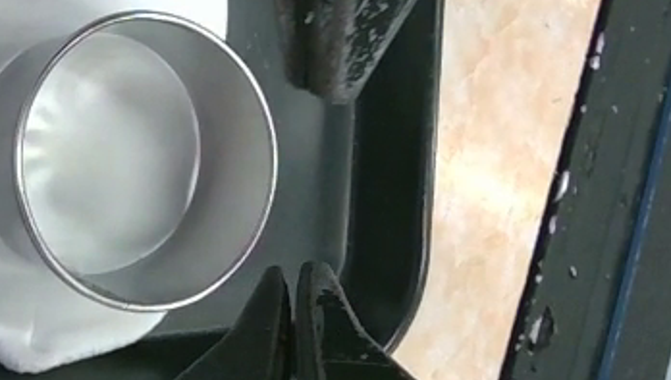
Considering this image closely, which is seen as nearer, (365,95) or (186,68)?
(186,68)

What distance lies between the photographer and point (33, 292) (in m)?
0.214

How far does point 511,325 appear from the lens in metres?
0.353

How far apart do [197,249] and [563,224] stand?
19.8 centimetres

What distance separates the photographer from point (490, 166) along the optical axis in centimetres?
33.6

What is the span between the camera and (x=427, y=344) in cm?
31.8

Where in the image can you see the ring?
[124,188]

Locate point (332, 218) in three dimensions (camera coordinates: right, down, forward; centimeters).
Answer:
(-0.1, 1.0, 28.2)

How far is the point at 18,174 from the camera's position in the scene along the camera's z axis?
0.592 feet

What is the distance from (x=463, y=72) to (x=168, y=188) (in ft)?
0.443

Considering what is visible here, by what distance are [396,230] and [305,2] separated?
14.7cm

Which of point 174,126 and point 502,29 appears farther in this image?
point 502,29

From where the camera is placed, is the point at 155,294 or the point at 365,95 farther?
the point at 365,95

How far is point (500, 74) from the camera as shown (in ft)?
1.104

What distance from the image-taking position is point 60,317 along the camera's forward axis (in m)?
0.220

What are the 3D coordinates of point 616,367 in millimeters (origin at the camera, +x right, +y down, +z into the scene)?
(130, 82, 394)

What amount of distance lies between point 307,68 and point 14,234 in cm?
9.7

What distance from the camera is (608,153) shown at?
0.389 meters
